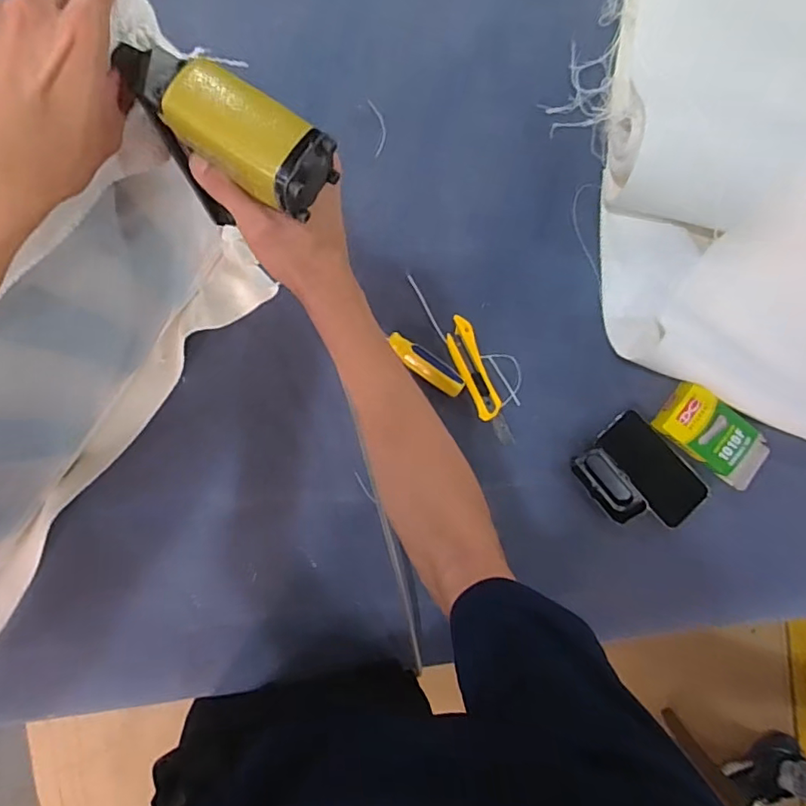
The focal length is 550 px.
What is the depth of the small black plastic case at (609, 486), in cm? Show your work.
Edges: (580, 455), (634, 517)
Real size across the view ≈ 11.0 cm
Size in pixels = √((634 - 580)² + (517 - 455)²) = 82 px
Distance from the camera = focal length · real size / size in pixels = 550 · 11.0 / 82 = 73.8 cm
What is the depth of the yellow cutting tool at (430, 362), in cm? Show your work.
Edges: (388, 341), (463, 390)
Real size across the view ≈ 11.5 cm
Size in pixels = √((463 - 388)² + (390 - 341)²) = 90 px
Distance from the camera = focal length · real size / size in pixels = 550 · 11.5 / 90 = 70.3 cm
